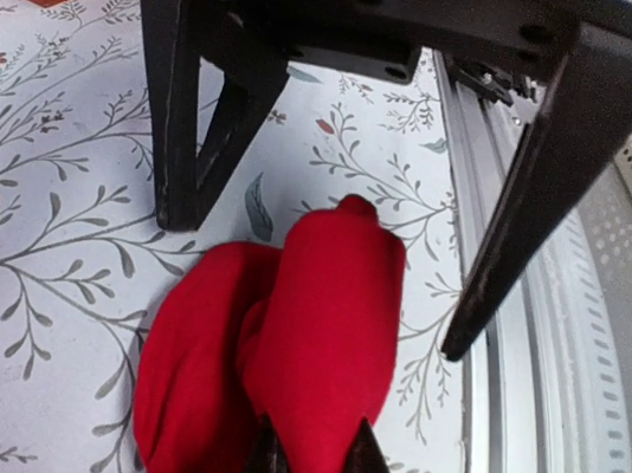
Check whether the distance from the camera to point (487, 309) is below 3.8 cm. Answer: No.
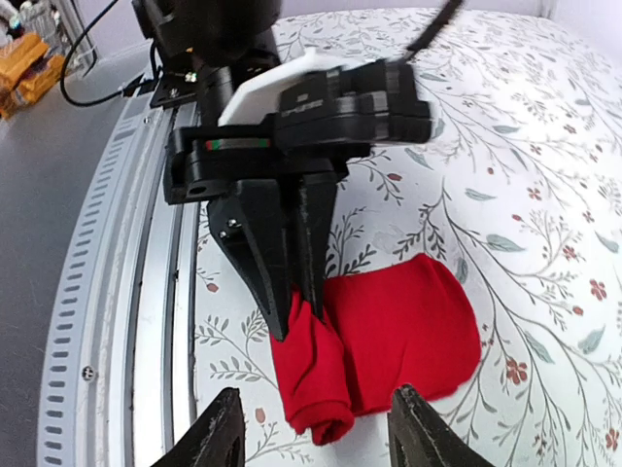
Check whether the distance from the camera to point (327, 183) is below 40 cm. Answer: Yes.
